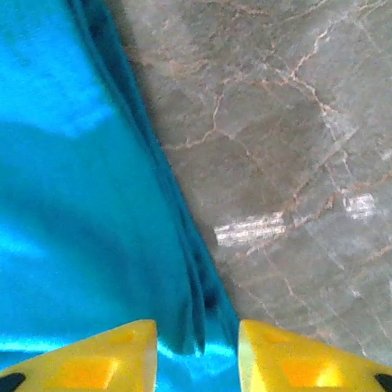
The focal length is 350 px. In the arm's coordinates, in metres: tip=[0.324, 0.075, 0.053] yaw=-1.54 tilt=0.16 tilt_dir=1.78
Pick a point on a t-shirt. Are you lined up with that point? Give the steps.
T-shirt: pixel (41, 172)
Spot straight below the gripper: (214, 259)
Error right in the image ≈ -0.056 m
Error up in the image ≈ 0.032 m
Image right, in the arm's axes = (cos(yaw), sin(yaw)) = (cos(-1.54), sin(-1.54)) = (0.031, -1.000)
Image up, in the arm's axes = (-sin(yaw), cos(yaw)) = (1.000, 0.031)
Move = error right × image right + error up × image up = -0.056 × (0.031, -1.000) + 0.032 × (1.000, 0.031) = (0.030, 0.057) m
Target = tip + move = (0.324, 0.075) + (0.030, 0.057) = (0.354, 0.132) m
Distance to move = √(0.030² + 0.057²) = 0.064 m
Lined up (within 0.02 m)? 0.064 ≥ 0.02, so no
